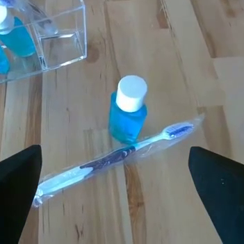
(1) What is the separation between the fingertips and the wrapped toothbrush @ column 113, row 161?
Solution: It's 13.5 cm.
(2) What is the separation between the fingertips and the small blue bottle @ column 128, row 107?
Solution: It's 8.4 cm.
